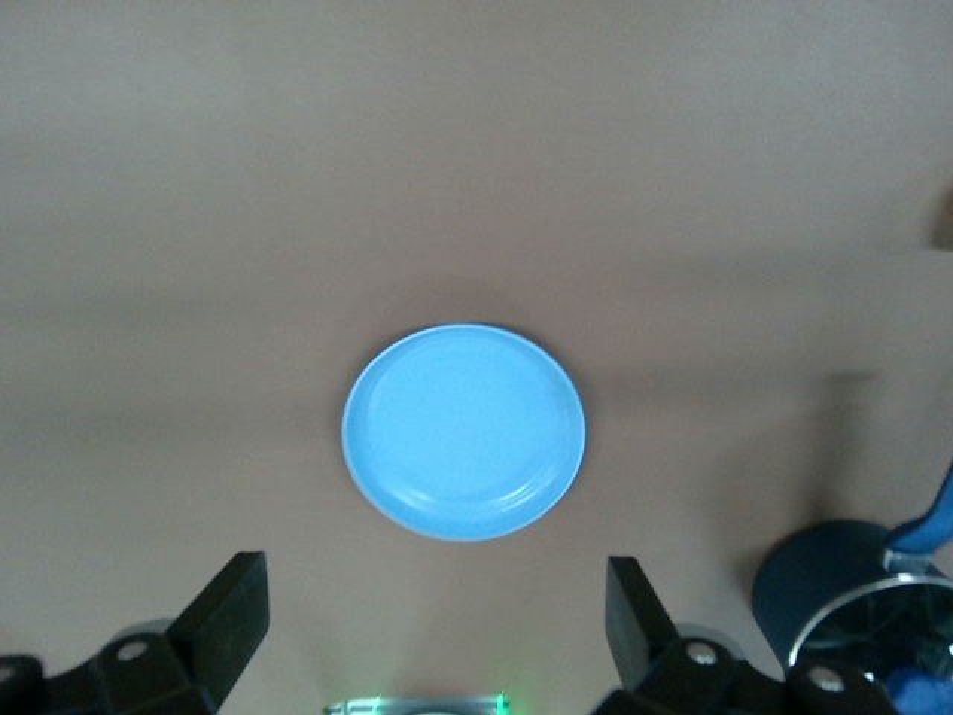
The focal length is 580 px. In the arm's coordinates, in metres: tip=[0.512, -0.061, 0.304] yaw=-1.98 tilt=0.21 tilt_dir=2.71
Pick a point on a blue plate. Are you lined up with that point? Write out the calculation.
Blue plate: pixel (465, 428)
Going straight down, the gripper lands at: (464, 310)
Error right in the image ≈ -0.001 m
Error up in the image ≈ -0.100 m
Image right, in the arm's axes = (cos(yaw), sin(yaw)) = (cos(-1.98), sin(-1.98)) = (-0.398, -0.917)
Image up, in the arm's axes = (-sin(yaw), cos(yaw)) = (0.917, -0.398)
Move = error right * image right + error up * image up = -0.001 * (-0.398, -0.917) + (-0.100) * (0.917, -0.398) = (-0.091, 0.041) m
New position = tip + move = (0.512, -0.061) + (-0.091, 0.041) = (0.421, -0.020) m
Distance to move = sqrt((-0.091)^2 + 0.041^2) = 0.100 m
Lined up (within 0.02 m)? 0.100 >= 0.02, so no
